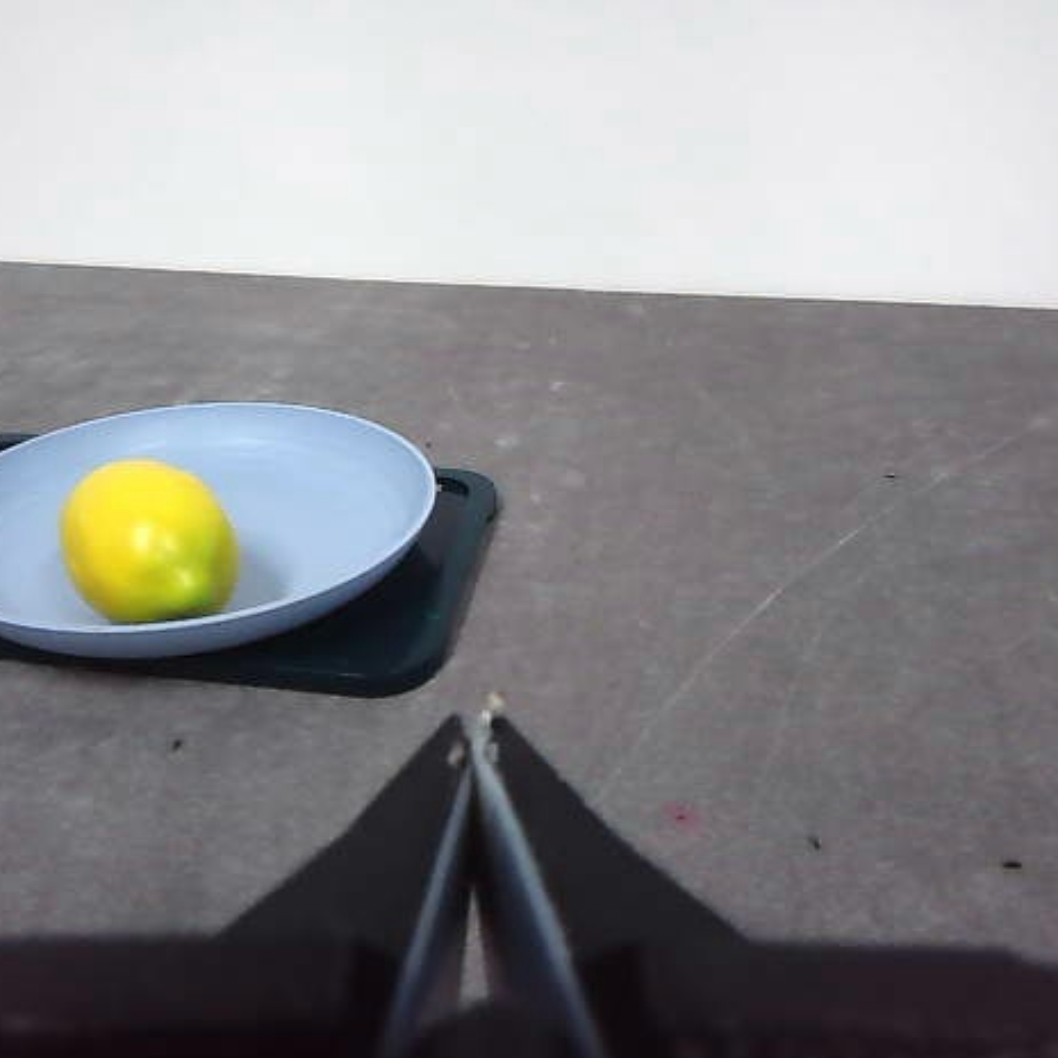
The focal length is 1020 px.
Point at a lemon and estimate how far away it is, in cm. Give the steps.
Position in the image: (151, 551)
Edge pixels: (62, 541), (235, 541)
Apparent span = 235 − 62 = 173 px
True span ≈ 5.8 cm
Depth = focal length × true span / apparent span = 1020 × 5.8 / 173 = 34.2 cm
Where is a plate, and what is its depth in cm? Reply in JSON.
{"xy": [324, 490], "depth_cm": 45.6}
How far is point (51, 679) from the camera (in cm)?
36.2
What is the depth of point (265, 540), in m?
0.43
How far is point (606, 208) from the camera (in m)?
0.74
